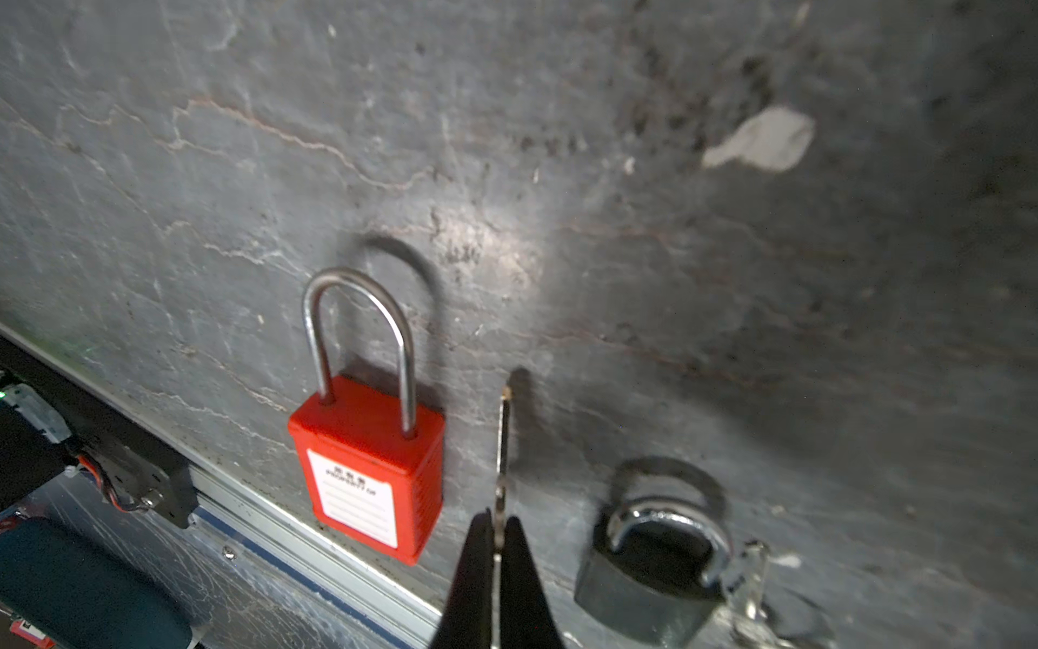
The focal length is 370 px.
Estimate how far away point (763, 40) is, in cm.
4.8
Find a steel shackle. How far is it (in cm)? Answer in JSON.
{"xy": [672, 512], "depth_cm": 8.1}
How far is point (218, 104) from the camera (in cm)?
8.2
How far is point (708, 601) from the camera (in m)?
0.087
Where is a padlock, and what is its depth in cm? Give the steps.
Location: (369, 438)
Opposite edges: (293, 413), (443, 418)
Span in the image = √((443 - 293)² + (418 - 413)²) = 150 px
Real span ≈ 4.1 cm
Distance from the camera = focal length × real span / span in the image = 370 × 4.1 / 150 = 10.1 cm
